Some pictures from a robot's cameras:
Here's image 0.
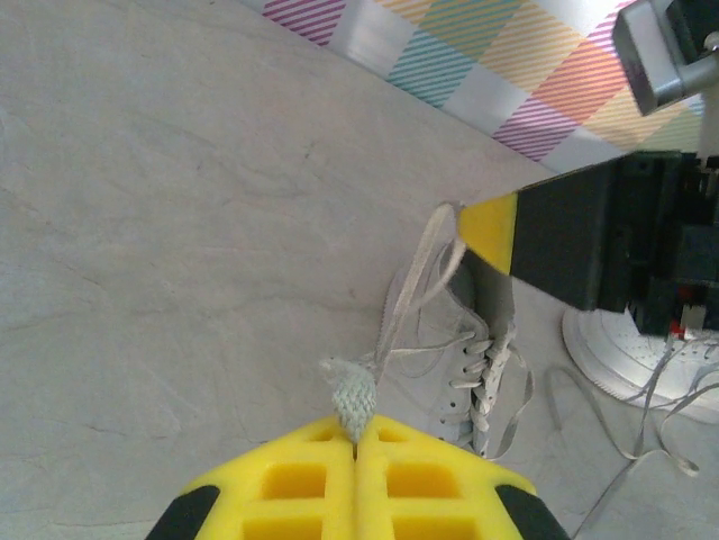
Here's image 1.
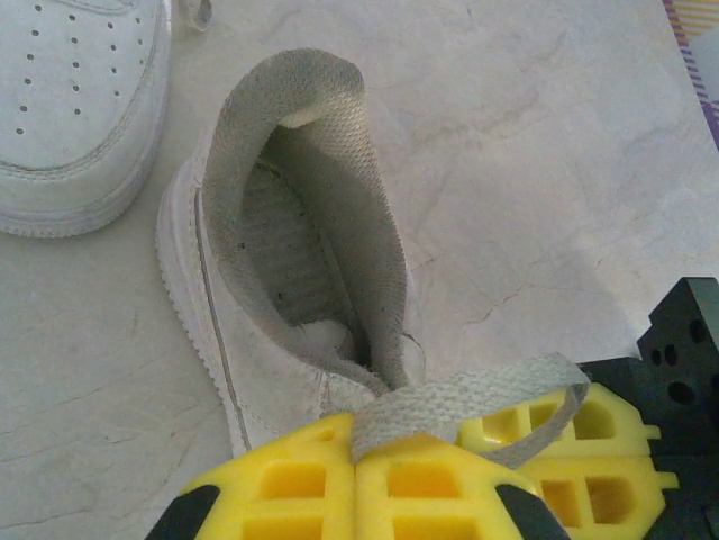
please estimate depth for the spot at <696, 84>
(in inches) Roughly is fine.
23 inches
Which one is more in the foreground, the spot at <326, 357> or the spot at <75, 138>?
The spot at <326, 357>
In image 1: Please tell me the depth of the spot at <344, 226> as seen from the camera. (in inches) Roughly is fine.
7 inches
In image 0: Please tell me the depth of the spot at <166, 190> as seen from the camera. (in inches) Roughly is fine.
15 inches
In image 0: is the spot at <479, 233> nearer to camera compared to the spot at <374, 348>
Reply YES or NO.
YES
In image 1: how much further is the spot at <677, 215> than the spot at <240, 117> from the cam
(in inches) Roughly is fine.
13 inches
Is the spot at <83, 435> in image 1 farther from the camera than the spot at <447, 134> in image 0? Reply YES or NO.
NO
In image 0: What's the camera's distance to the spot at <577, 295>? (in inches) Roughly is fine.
7 inches
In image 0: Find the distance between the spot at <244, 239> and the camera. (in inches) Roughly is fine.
15 inches
